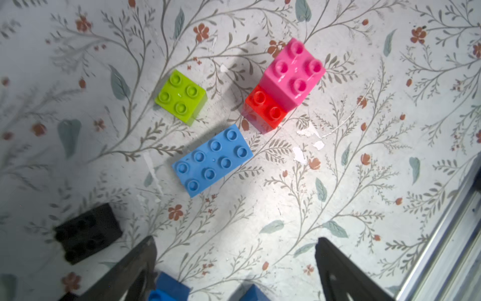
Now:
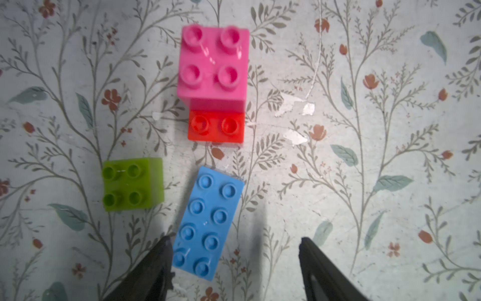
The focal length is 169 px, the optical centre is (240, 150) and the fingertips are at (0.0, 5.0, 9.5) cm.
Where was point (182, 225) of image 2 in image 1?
[198, 149]
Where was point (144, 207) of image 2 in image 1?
[179, 119]
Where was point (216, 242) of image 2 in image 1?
[213, 176]
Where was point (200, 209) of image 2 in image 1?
[216, 149]
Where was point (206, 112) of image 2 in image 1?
[267, 94]
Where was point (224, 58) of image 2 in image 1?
[303, 74]
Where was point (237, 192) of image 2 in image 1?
[246, 157]
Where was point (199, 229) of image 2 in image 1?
[207, 161]
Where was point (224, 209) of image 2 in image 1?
[230, 161]
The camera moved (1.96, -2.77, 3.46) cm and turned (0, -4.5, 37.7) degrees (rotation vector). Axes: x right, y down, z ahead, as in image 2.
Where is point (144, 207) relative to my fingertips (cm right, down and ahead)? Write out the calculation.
In image 1: (179, 119)
Lens distortion: small, but non-square pixels can throw off triangulation
Depth ≈ 11.1 cm
Right of the camera ≈ -6.3 cm
Down from the camera ≈ 3.5 cm
From the fingertips = (right, down, depth) - fingertips = (-6.3, 3.5, 11.1) - (0.0, 5.0, 9.5) = (-6.3, -1.5, 1.6) cm
Between the fingers? no
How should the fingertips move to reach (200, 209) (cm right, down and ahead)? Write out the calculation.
In image 1: (216, 149)
Lens distortion: small
Without the rotation = (216, 149) rotated by (0, 4.5, -37.7) degrees = (233, 160)
Shift in y = 160 - 209 = -49 px
Pixels from centre = 160 - 150 = 10 px
Depth = (focal length · move down - pixels from centre · move ahead) / shift = (169 · (-2.77) - 10 · 3.46) / (-49) = (-468.13 - 34.6) / (-49) = -502.73 / (-49) = 10.3 cm
Right of the camera ≈ -2.4 cm
Down from the camera ≈ 3.4 cm
From the fingertips = (right, down, depth) - fingertips = (-2.4, 3.4, 10.3) - (0.0, 5.0, 9.5) = (-2.4, -1.6, 0.8) cm
Between the fingers? maybe
